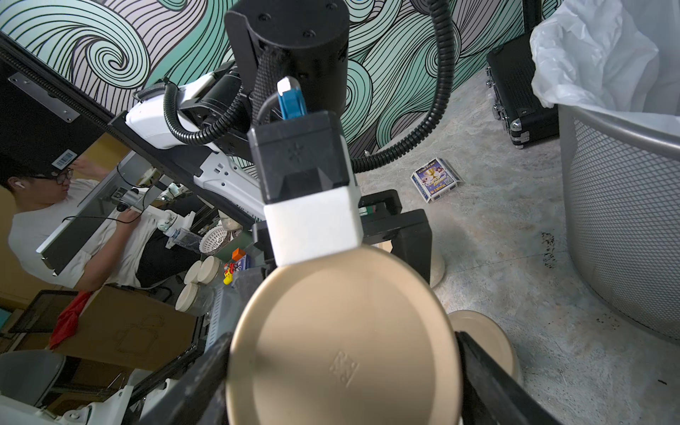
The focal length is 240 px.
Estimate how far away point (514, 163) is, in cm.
46.9
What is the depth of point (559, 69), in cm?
16.7
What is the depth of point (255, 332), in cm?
7.8
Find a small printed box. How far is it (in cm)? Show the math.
Location: (435, 180)
Edges: (418, 191), (451, 167)
Size in the image = sqrt((451 - 418)^2 + (191 - 167)^2) = 41 px
Real size: about 8.9 cm
Distance from the camera = focal length * real size / size in the image = 240 * 8.9 / 41 = 52.1 cm
